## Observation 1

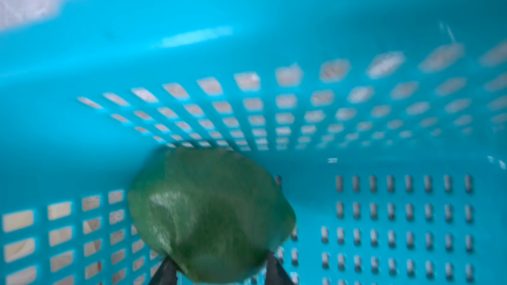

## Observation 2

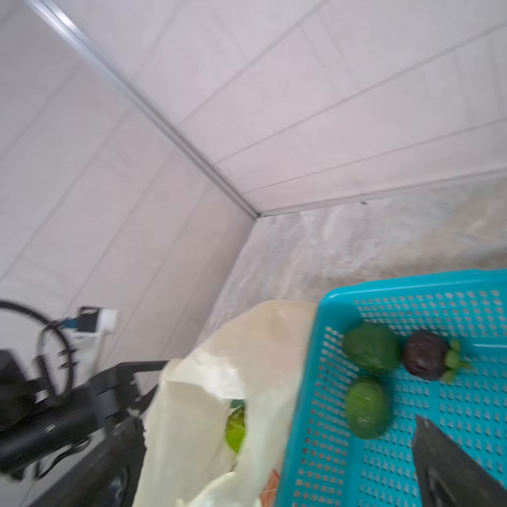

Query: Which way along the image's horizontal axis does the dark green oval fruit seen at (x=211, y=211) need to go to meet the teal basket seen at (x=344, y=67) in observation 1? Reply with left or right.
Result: right
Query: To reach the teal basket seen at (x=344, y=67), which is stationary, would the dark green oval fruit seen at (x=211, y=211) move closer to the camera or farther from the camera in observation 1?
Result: closer
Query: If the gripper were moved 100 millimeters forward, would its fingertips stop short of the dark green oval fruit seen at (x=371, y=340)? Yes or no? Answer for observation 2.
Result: yes
